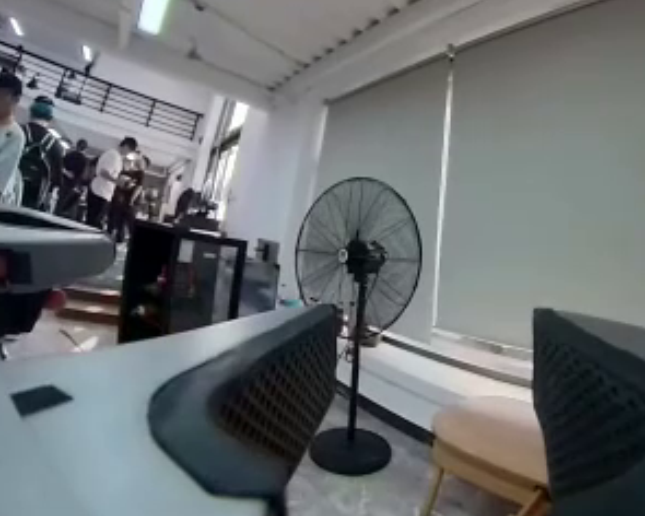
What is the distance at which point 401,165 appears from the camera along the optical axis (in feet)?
7.677

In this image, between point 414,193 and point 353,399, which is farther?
point 414,193

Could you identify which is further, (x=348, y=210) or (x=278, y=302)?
(x=278, y=302)

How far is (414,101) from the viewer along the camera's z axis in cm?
225.4

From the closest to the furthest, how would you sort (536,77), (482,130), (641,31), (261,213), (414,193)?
(641,31) → (536,77) → (482,130) → (414,193) → (261,213)

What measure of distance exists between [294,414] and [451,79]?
2.399m

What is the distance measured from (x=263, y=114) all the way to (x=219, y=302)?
3229 mm

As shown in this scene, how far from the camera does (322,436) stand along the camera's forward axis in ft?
6.265

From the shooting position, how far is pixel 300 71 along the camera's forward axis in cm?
341.5

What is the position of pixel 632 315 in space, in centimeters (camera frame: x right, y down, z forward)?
(127.1, 36.0, 107.8)

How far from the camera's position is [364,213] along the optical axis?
167.4cm

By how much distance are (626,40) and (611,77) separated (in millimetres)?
234

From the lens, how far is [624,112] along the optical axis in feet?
3.339

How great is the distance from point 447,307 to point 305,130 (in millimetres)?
2363

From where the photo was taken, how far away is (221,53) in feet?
10.923

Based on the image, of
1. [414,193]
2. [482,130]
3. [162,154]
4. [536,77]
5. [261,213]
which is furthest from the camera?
[162,154]

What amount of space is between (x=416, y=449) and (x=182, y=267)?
5.034 ft

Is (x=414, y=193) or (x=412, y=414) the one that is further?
(x=414, y=193)

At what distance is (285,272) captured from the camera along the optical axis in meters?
3.474

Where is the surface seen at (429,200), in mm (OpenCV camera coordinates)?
(692, -361, 2090)

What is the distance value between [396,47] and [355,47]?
0.474 meters

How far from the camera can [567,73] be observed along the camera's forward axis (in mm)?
1238

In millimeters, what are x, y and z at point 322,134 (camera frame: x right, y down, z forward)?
(-41, -1282, 3407)
